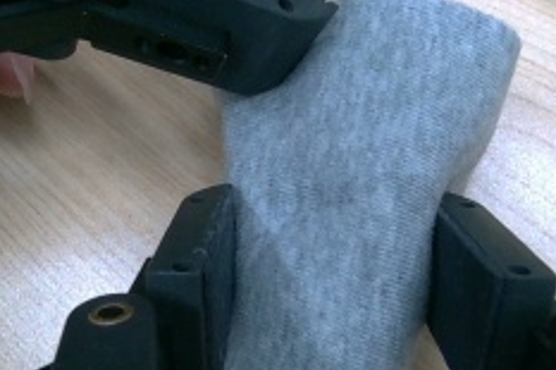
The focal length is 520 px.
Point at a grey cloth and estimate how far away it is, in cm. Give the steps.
Pixel: (351, 144)
Endpoints: (227, 160), (430, 230)
Size in pixels = sqrt((430 - 227)^2 + (230 - 160)^2) = 215 px
True size: about 3.7 cm
Distance = focal length * true size / size in pixels = 520 * 3.7 / 215 = 8.9 cm
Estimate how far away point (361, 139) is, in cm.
8.1
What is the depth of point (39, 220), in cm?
13.2
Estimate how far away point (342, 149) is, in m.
0.082
